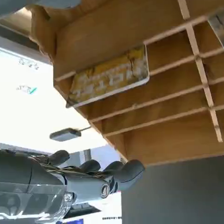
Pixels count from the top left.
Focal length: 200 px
shallower of the yellow card at [109, 77] and the spot at [27, 121]:
yellow card at [109, 77]
straight-line distance the yellow card at [109, 77] to the spot at [209, 74] (centimeters):
8
the spot at [155, 137] camera depth (centimeters):
24
